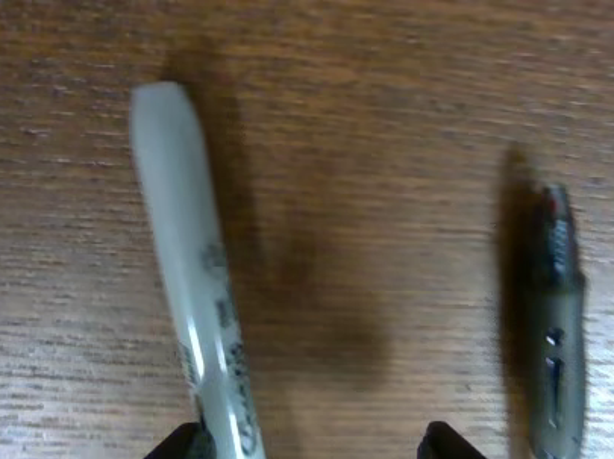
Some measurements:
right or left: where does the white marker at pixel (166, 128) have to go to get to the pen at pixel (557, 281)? Right
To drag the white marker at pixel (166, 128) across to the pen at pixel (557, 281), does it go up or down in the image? Down
